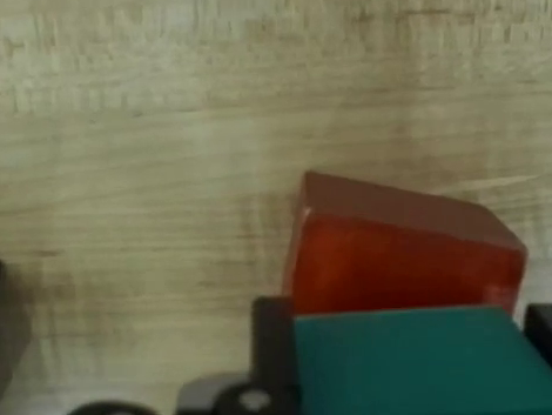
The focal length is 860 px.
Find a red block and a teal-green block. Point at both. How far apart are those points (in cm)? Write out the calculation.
Red block: at (396, 248), depth ≈ 17.9 cm
Teal-green block: at (438, 401), depth ≈ 14.1 cm
Difference across the image ≈ 2.6 cm
Depth difference = 17.9 − 14.1 = 3.8 cm
Distance = √(difference across the image² + depth difference²) = √(2.6² + 3.8²) = 4.6 cm
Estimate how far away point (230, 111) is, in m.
0.232
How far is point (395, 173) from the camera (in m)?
0.233
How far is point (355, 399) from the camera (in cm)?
14.4
